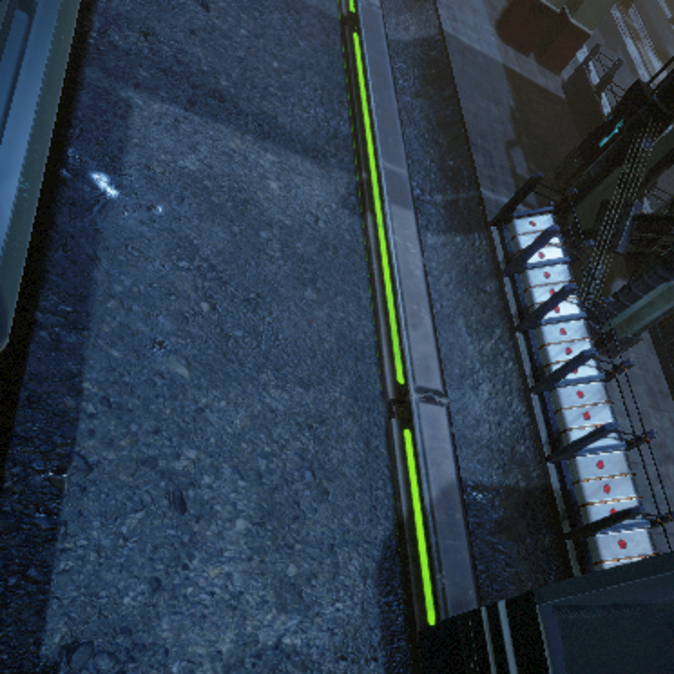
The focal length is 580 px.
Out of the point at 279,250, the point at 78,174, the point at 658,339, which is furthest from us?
the point at 658,339

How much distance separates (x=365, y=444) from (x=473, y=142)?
727 cm

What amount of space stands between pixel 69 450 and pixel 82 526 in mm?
899

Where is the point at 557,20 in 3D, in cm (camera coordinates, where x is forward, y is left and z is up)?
(1595, -577, 796)

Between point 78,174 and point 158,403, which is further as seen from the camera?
point 78,174

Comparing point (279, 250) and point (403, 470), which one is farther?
point (279, 250)

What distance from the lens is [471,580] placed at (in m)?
7.05

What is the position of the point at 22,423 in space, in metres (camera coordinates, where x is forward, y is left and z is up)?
(6.72, 3.42, -1.02)

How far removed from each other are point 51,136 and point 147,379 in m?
3.96

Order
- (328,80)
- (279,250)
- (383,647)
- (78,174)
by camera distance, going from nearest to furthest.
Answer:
1. (383,647)
2. (78,174)
3. (279,250)
4. (328,80)

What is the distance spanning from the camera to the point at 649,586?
385cm

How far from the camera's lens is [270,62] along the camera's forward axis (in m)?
12.7

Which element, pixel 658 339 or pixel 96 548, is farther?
pixel 658 339

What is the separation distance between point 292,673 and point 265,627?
0.60 meters

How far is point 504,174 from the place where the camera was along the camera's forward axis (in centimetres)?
1240

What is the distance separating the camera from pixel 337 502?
25.4ft

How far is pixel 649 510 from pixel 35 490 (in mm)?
8776

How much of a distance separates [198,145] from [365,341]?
13.8 ft

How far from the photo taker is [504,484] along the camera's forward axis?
335 inches

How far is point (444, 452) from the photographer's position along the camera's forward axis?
26.5 feet

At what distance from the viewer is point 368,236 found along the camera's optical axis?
1087 cm

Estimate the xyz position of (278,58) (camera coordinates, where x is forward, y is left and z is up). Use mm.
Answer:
(12867, 1071, 5381)

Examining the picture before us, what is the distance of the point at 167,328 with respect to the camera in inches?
322
